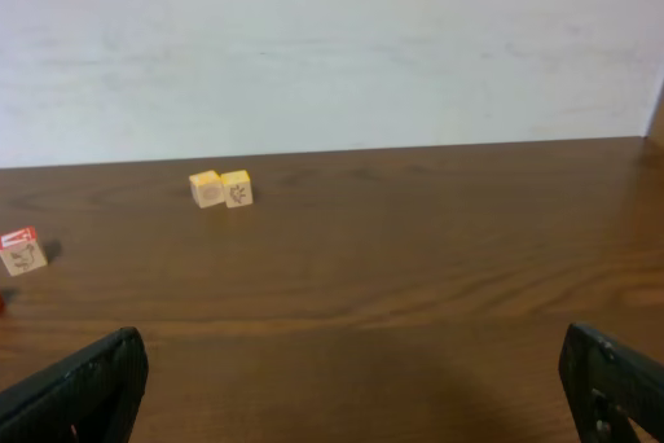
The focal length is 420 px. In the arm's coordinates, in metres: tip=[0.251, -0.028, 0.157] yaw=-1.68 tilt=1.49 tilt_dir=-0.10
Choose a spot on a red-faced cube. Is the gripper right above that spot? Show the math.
Red-faced cube: at (20, 250)
Where the gripper would land: below the image
Error right in the image ≈ -0.294 m
Error up in the image ≈ 0.235 m
Image right, in the arm's axes = (cos(yaw), sin(yaw)) = (cos(-1.68), sin(-1.68)) = (-0.109, -0.994)
Image up, in the arm's axes = (-sin(yaw), cos(yaw)) = (0.994, -0.109)
Move = error right × image right + error up × image up = -0.294 × (-0.109, -0.994) + 0.235 × (0.994, -0.109) = (0.266, 0.267) m
New position = tip + move = (0.251, -0.028) + (0.266, 0.267) = (0.517, 0.239) m
Length of the move = √(0.266² + 0.267²) = 0.377 m
Lined up (within 0.02 m)? 0.377 ≥ 0.02, so no
